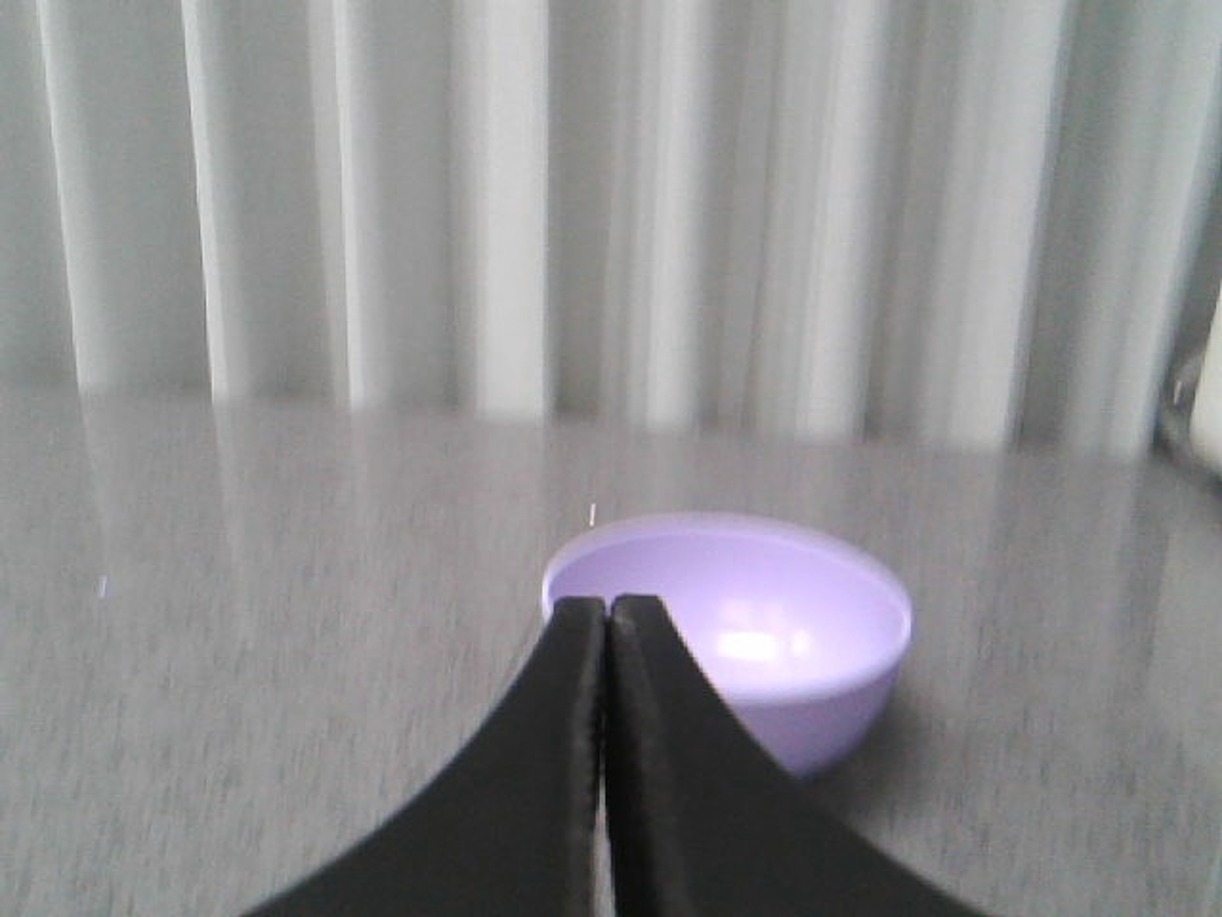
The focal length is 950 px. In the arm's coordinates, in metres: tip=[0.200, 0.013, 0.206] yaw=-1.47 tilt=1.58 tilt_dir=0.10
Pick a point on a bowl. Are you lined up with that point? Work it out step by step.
Bowl: pixel (795, 621)
Going straight down, the gripper lands: below the picture
Offset right in the picture: about 0.082 m
Offset up in the picture: about 0.234 m
Picture right, in the arm's axes = (cos(yaw), sin(yaw)) = (cos(-1.47), sin(-1.47)) = (0.101, -0.995)
Picture up, in the arm's axes = (-sin(yaw), cos(yaw)) = (0.995, 0.101)
Move = offset right * picture right + offset up * picture up = 0.082 * (0.101, -0.995) + 0.234 * (0.995, 0.101) = (0.241, -0.058) m
Target = tip + move = (0.200, 0.013) + (0.241, -0.058) = (0.441, -0.045) m
Distance to move = sqrt(0.241^2 + (-0.058)^2) = 0.248 m
Lined up (within 0.02 m)? 0.248 >= 0.02, so no
